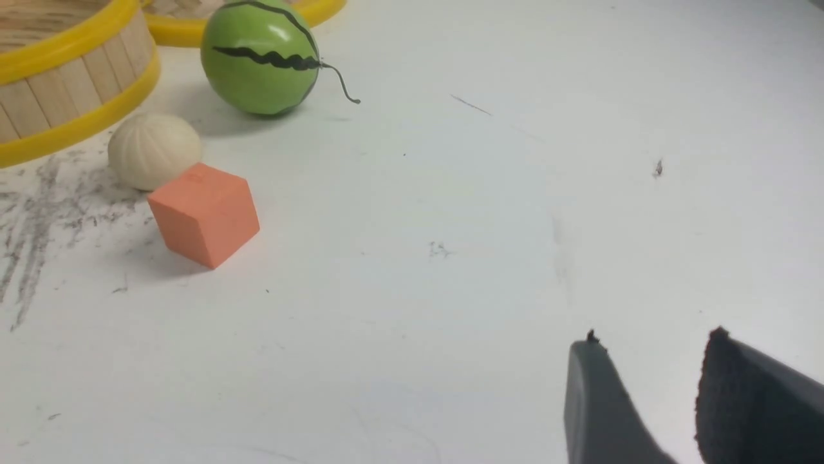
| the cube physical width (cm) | 5 |
